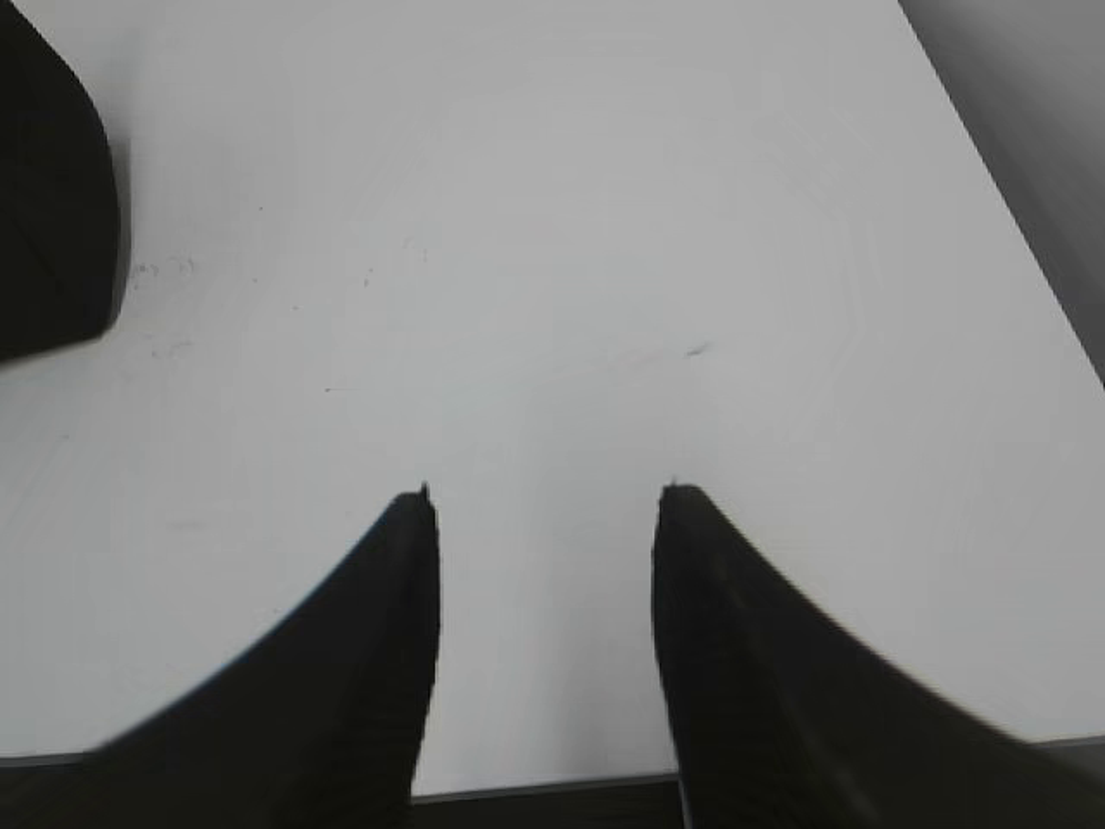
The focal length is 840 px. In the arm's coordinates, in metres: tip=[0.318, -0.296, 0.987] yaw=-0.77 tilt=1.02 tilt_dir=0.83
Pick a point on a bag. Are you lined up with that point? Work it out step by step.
Bag: pixel (52, 192)
Spot straight below the gripper: (575, 793)
Offset right in the picture ≈ -0.228 m
Offset up in the picture ≈ 0.248 m
Picture right, in the arm's axes = (cos(yaw), sin(yaw)) = (cos(-0.77), sin(-0.77)) = (0.718, -0.696)
Picture up, in the arm's axes = (-sin(yaw), cos(yaw)) = (0.696, 0.718)
Move = offset right × picture right + offset up × picture up = -0.228 × (0.718, -0.696) + 0.248 × (0.696, 0.718) = (0.009, 0.337) m
New position = tip + move = (0.318, -0.296) + (0.009, 0.337) = (0.327, 0.041) m
Length of the move = √(0.009² + 0.337²) = 0.337 m
Lined up (within 0.02 m)? 0.337 ≥ 0.02, so no
